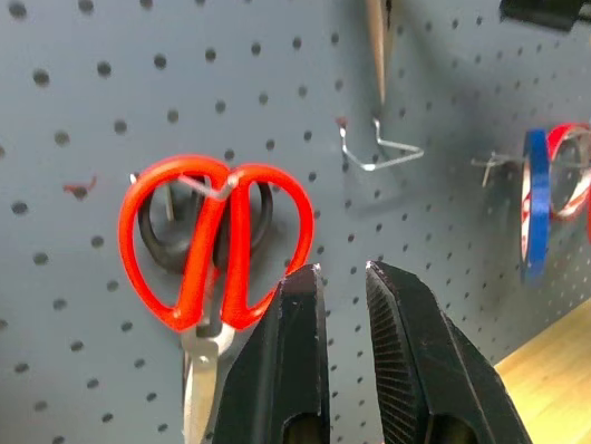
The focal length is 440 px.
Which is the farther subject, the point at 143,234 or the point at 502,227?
the point at 502,227

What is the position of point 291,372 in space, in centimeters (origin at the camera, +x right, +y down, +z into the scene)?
(-0.1, 2.2, 6.5)

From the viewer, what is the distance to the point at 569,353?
0.442 meters

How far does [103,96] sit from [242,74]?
2.64 inches

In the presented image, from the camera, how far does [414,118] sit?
28.8cm

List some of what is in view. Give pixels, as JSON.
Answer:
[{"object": "blue ring", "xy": [534, 201]}]

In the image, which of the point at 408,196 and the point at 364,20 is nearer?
the point at 364,20

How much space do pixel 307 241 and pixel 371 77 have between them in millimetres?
110

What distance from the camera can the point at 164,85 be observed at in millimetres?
207

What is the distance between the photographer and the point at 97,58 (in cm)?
19.2

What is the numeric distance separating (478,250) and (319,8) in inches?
9.25

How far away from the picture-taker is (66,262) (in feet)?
0.674

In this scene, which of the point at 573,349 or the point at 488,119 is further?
the point at 573,349

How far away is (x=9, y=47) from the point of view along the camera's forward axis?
0.176 metres

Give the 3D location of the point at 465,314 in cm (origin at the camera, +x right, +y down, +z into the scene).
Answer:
(15.0, 8.2, 38.4)

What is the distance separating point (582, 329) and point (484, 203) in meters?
0.244

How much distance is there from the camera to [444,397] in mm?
60

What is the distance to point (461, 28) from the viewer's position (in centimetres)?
29.3
